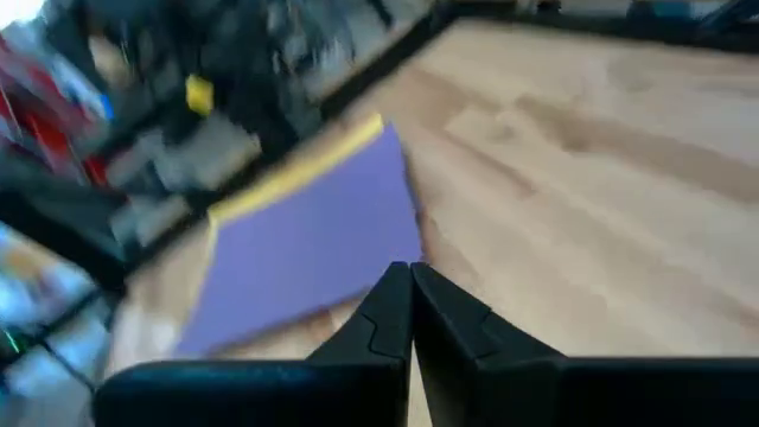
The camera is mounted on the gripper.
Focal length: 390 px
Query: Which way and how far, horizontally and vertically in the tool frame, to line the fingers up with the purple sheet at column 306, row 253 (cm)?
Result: left by 9.2 centimeters; down by 13.6 centimeters
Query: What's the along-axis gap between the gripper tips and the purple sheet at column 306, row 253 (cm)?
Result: 29.3 centimeters
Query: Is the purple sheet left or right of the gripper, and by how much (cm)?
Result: left by 9.2 centimeters
